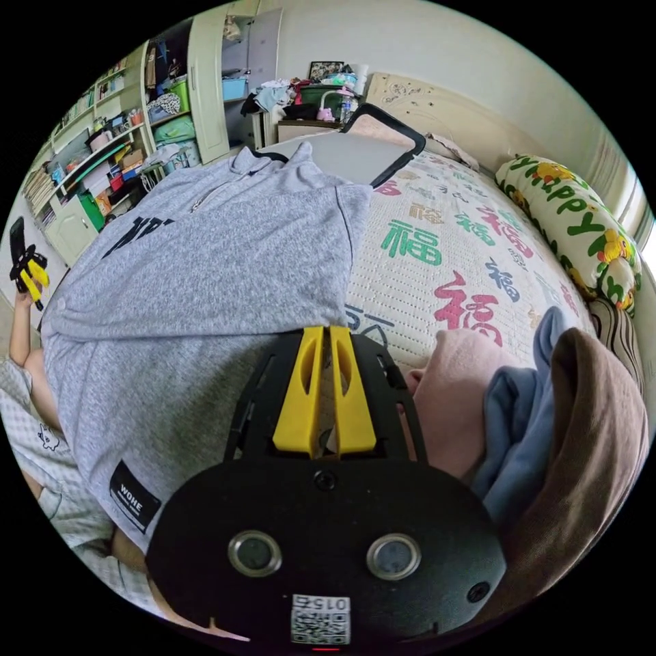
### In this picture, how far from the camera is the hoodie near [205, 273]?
It's 20 cm away.

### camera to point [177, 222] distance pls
I'd estimate 24 cm.

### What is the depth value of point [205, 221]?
Approximately 25 cm.

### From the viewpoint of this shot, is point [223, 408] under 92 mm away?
Nope

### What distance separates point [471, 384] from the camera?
11 cm, roughly.

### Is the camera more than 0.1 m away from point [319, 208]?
Yep

